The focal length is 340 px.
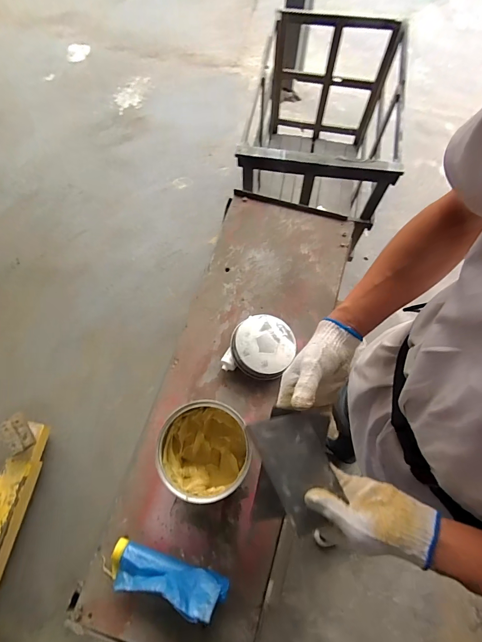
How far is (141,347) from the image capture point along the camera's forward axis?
1.466 m

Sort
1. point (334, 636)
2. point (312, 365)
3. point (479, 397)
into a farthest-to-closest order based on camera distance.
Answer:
1. point (334, 636)
2. point (312, 365)
3. point (479, 397)

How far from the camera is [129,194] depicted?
1693 millimetres

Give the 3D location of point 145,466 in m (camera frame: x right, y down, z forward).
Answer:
(-0.193, 0.295, 0.669)

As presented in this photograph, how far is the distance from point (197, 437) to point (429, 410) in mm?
421

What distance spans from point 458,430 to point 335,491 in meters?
0.149

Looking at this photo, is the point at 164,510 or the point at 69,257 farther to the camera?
the point at 69,257

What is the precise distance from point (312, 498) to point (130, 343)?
1.241 metres

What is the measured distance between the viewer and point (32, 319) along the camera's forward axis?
4.893ft

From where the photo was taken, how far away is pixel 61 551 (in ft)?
3.887

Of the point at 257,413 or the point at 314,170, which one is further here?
the point at 314,170

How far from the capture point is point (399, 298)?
1.471ft

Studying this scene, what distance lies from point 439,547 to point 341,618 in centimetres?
108.1

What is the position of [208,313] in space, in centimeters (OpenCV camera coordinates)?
(-7.6, -1.4, 78.9)

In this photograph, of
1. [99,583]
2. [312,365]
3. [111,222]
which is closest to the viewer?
[312,365]

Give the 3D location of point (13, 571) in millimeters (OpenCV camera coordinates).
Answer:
(-777, 856, 1118)

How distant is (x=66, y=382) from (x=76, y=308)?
1.119ft

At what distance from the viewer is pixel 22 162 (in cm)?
169.9

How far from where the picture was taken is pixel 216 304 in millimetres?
797

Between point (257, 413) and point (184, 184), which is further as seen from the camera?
point (184, 184)

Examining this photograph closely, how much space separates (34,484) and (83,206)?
1.242 m

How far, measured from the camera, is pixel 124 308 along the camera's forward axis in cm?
152.8

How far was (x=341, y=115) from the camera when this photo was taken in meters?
2.028
